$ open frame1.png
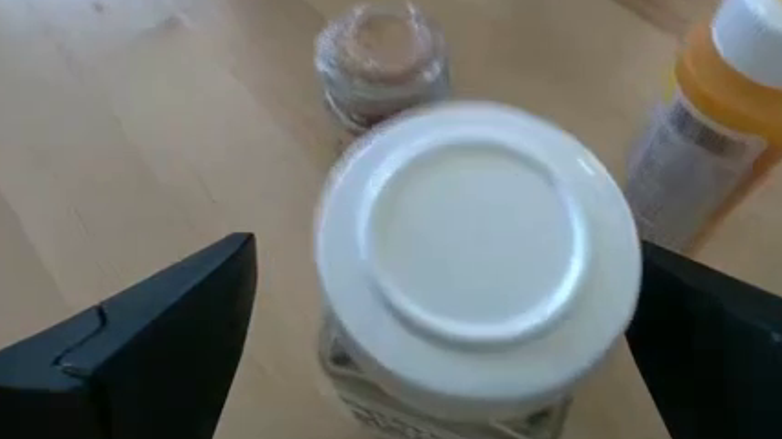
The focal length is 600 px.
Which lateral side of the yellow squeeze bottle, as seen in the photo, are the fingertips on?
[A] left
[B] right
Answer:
A
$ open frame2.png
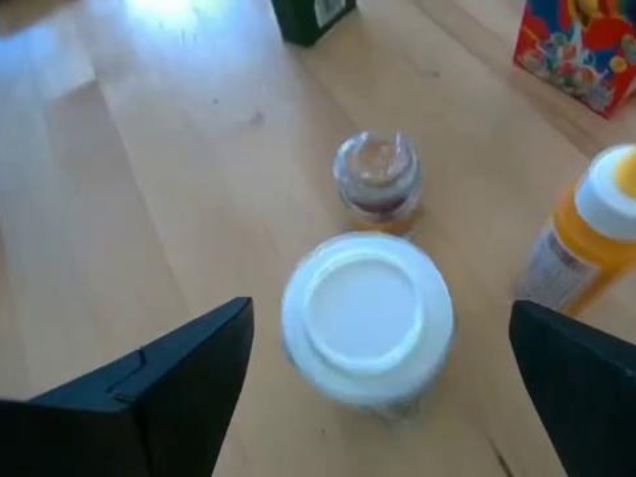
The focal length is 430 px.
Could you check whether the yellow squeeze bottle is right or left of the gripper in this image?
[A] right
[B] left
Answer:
A
